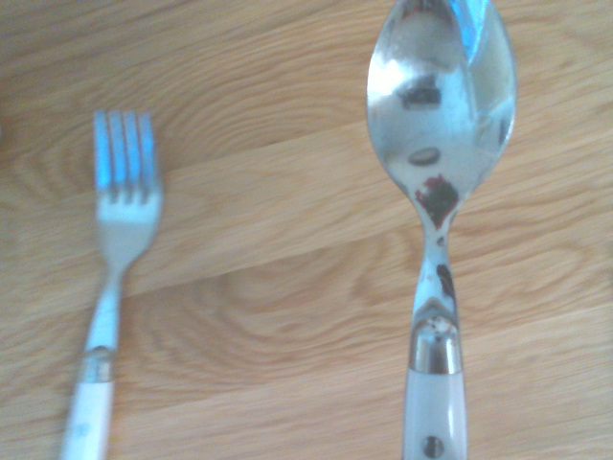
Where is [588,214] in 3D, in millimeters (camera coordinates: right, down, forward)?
(119, -4, 248)

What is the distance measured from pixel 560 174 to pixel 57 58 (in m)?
0.231

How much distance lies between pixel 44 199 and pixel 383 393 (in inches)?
6.82

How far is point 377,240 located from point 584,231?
0.284 feet

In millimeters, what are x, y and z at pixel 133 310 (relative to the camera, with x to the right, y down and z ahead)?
(-77, 38, 257)

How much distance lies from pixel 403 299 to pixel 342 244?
1.38 inches

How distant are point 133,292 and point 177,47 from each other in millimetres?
113

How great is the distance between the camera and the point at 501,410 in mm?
243

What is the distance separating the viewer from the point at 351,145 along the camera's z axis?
0.257 meters

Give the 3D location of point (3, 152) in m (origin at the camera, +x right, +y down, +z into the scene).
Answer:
(-0.140, -0.033, 0.269)

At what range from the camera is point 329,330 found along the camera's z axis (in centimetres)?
24.9

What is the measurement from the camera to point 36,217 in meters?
0.265

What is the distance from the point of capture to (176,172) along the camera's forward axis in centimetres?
26.2

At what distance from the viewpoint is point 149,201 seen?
0.847ft

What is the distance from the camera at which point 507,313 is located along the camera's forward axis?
0.246 meters

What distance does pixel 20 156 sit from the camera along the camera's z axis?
0.268 meters

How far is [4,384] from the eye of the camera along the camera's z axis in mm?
259

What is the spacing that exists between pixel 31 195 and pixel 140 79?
0.073 metres
